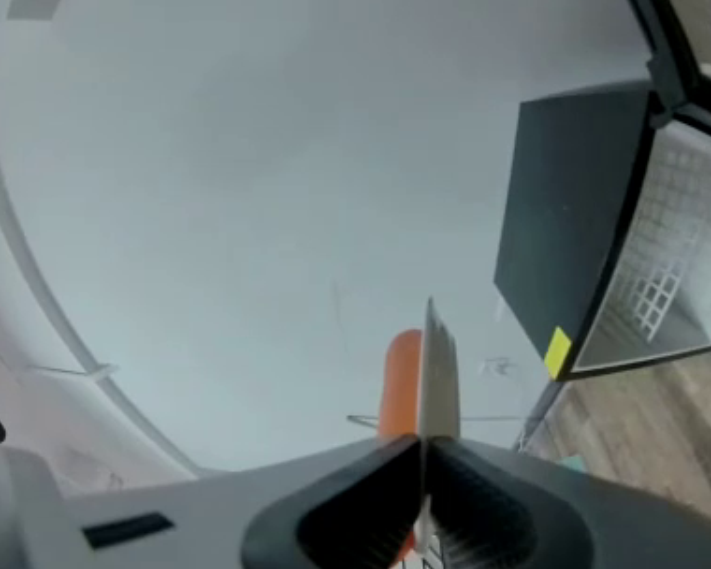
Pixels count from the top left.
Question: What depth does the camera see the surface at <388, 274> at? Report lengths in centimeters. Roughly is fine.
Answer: 73 centimeters, roughly.

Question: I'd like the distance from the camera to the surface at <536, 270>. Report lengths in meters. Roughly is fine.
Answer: The surface at <536, 270> sits about 0.43 meters away.

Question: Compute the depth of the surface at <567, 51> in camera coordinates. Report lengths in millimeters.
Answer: I'd estimate 364 millimeters.

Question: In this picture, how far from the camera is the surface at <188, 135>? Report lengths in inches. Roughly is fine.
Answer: That's 23 inches.

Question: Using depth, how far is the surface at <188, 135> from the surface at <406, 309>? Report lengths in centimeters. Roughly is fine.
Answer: I'd say 70 centimeters.

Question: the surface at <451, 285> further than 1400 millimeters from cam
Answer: No

